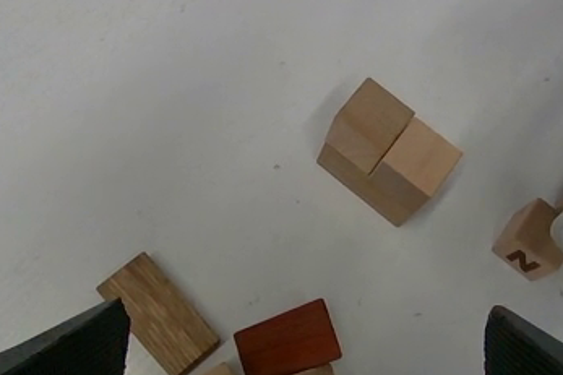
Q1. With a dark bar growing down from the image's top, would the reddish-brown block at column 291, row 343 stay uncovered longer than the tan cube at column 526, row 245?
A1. yes

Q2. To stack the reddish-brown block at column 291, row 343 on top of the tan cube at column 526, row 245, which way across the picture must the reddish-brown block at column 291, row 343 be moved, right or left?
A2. right

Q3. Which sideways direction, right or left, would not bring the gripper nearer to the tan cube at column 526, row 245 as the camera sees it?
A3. left

